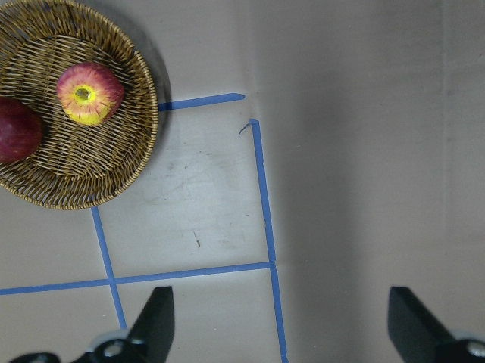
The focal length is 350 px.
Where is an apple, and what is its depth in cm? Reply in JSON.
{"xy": [89, 91], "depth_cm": 38.3}
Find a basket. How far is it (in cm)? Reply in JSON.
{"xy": [81, 166], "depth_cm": 46.4}
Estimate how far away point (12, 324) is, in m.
0.527
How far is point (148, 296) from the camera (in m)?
0.508
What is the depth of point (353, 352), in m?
0.519
